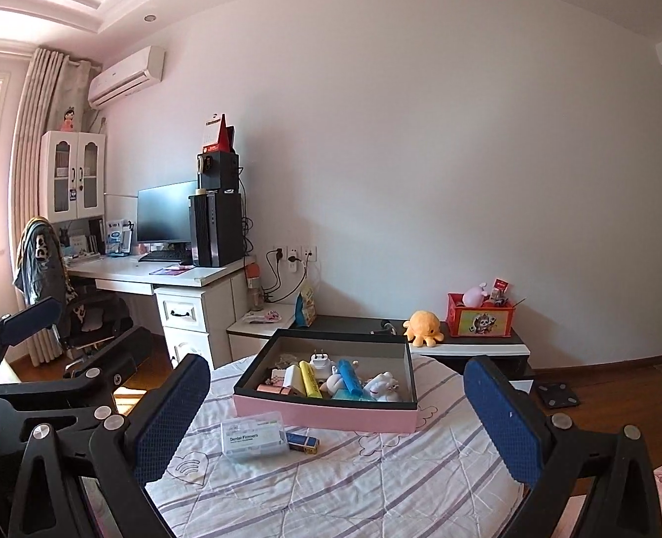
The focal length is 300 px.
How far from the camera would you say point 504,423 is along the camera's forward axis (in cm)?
7.5

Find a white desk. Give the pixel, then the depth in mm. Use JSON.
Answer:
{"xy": [158, 274], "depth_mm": 1328}

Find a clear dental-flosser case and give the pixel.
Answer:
(254, 438)

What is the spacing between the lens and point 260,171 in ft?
5.407

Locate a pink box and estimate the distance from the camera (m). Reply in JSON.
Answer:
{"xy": [326, 418], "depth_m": 0.410}

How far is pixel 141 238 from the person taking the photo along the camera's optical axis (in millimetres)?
1728

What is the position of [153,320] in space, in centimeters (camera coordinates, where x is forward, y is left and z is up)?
(208.0, 139.5, -40.0)

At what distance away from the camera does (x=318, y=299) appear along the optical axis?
1.719 m

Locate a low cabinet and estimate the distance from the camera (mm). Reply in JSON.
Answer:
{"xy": [469, 348], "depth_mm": 1256}

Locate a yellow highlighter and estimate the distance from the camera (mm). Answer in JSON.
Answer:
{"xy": [310, 379], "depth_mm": 486}

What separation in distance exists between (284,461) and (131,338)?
318 millimetres

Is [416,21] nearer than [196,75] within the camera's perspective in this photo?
Yes

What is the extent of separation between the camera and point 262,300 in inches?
66.68

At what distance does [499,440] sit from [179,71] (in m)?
2.423

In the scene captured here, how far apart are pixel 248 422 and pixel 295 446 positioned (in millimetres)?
72

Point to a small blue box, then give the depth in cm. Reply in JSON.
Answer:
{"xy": [302, 442], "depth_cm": 37.1}

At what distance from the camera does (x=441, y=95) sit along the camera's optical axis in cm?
136.8

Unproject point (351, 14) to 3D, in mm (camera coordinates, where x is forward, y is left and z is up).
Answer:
(1352, -117, 1534)

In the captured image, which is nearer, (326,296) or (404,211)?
(404,211)

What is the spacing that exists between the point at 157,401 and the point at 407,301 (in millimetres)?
1618

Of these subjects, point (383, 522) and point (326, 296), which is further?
point (326, 296)

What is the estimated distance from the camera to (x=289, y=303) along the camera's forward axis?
173.0 cm

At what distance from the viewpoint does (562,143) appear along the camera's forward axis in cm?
125.4
